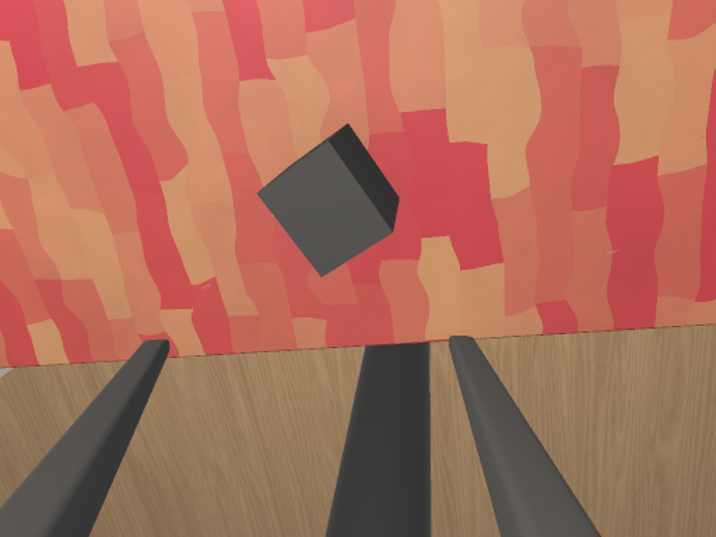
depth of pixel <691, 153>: 10.5 inches
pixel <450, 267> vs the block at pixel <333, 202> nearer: The block at pixel <333, 202>
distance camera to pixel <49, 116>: 12.0 inches
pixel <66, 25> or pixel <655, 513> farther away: Pixel <655, 513>
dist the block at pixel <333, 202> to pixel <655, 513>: 60.3 inches
